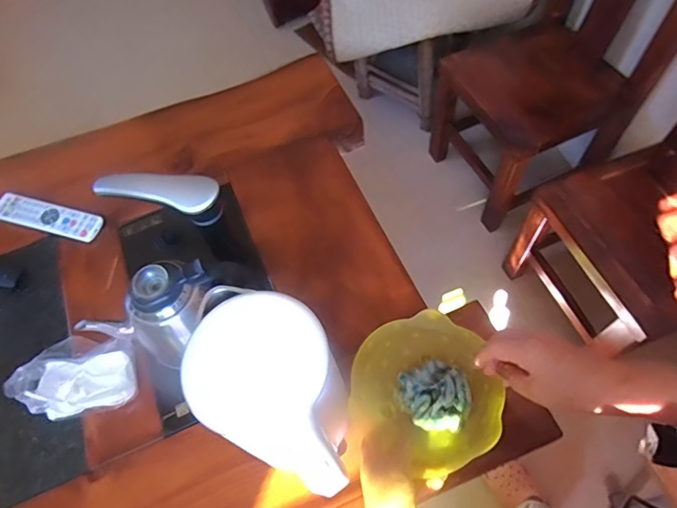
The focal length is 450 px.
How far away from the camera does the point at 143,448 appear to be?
60.7 cm

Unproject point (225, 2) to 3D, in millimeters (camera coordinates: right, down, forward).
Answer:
(-557, -1239, 2259)

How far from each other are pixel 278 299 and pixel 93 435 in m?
0.392

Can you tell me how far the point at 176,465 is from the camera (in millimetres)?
593

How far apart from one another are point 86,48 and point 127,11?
0.888ft

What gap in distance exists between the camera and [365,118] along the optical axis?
1.882m

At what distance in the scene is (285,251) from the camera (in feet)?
2.424

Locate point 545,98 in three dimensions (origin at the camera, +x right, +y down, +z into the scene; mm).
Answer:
(633, -475, 1378)

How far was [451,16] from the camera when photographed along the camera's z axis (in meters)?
1.458

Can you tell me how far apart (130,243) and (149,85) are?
6.213ft

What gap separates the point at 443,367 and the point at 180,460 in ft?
1.200

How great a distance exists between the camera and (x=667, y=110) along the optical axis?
1.164 m

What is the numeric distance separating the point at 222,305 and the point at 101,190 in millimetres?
266

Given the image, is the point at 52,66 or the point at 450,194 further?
the point at 52,66

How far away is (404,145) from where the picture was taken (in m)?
1.856

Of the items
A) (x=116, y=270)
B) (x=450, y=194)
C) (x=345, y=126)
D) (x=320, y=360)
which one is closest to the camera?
(x=320, y=360)

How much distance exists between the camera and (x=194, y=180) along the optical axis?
570mm

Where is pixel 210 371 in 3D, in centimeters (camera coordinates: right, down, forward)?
(-11.3, 10.4, 39.9)

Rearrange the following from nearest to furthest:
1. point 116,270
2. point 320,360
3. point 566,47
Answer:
point 320,360 → point 116,270 → point 566,47

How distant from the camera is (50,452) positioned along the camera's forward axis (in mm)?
613

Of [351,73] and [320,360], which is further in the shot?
[351,73]

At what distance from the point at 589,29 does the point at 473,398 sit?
1188mm

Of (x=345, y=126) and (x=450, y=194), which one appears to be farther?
(x=450, y=194)
